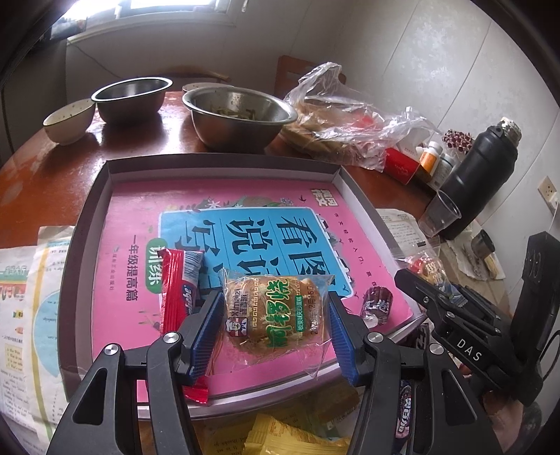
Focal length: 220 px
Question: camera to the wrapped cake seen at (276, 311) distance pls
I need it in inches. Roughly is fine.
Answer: About 4 inches

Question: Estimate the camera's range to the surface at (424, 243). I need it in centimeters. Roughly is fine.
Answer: About 18 centimeters

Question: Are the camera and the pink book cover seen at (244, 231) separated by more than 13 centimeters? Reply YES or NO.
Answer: YES

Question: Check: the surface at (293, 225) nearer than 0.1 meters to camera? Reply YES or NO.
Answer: NO

